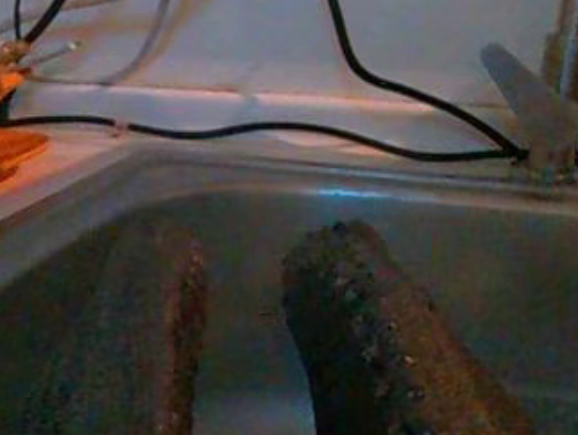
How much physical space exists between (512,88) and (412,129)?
94mm

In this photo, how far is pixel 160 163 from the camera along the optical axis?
17.96 inches

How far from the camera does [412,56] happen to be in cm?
50.9

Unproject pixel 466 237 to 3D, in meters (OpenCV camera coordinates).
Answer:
(0.103, 0.011, 0.440)

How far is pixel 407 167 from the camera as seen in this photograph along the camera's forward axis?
481mm

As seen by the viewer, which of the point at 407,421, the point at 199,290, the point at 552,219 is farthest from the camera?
the point at 552,219

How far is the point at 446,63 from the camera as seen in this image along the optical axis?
0.507 m

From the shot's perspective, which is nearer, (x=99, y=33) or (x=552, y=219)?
(x=552, y=219)

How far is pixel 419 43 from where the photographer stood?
0.505 m

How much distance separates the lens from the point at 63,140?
1.646 ft

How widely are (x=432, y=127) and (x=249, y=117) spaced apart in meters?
0.130

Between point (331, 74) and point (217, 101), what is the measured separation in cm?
8.7

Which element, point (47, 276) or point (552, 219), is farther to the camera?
point (552, 219)

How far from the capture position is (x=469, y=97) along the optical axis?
1.679 ft

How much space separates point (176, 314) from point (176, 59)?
482mm

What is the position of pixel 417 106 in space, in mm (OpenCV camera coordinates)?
(88, -77, 506)

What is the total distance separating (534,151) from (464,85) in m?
0.079

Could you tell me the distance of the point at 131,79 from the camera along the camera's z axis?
21.42 inches

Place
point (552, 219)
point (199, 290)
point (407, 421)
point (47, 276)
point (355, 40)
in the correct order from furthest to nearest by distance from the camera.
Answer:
point (355, 40) > point (552, 219) > point (47, 276) > point (199, 290) > point (407, 421)

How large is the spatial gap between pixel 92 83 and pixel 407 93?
24.7 cm

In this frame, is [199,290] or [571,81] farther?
[571,81]

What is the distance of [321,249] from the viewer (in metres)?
0.094

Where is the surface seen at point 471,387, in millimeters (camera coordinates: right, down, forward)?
(16, 16, 69)
